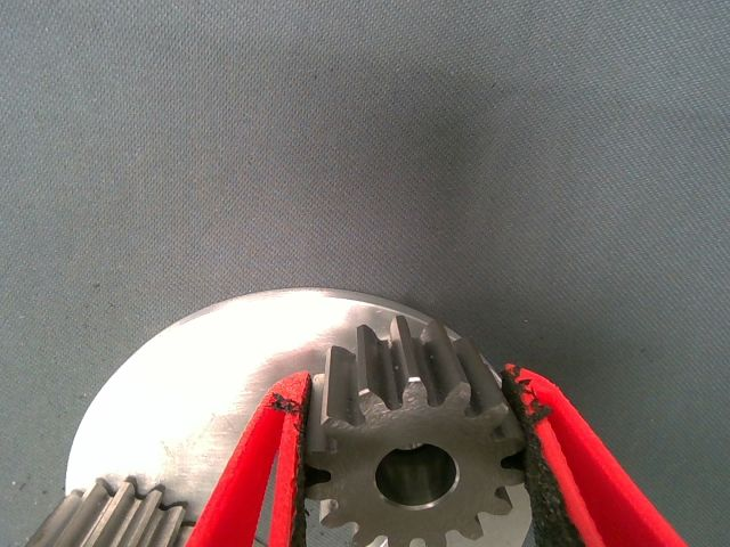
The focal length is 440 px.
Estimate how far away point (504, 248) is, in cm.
12.0
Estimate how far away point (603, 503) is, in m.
0.064
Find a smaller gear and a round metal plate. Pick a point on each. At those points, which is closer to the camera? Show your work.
Smaller gear: at (414, 430), depth ≈ 7.7 cm
Round metal plate: at (165, 421), depth ≈ 12.1 cm
Depths: 7.7 < 12.1
Closer to the camera: smaller gear
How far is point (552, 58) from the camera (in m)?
0.107
